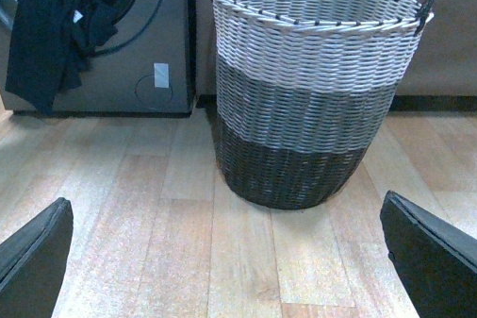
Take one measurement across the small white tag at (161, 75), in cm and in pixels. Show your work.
Actual size ≈ 7.0 cm
Endpoints: (161, 63), (161, 87)
Size in the image = 87 − 63 = 24 px
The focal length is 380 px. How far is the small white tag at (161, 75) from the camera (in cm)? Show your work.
Depth = focal length × actual size / size in the image = 380 × 7.0 / 24 = 110.8 cm
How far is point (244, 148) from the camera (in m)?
0.798
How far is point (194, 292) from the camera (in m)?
0.657
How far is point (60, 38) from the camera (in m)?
0.994
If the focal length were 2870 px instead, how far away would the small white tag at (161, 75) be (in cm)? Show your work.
Depth = focal length × actual size / size in the image = 2870 × 7.0 / 24 = 837.1 cm
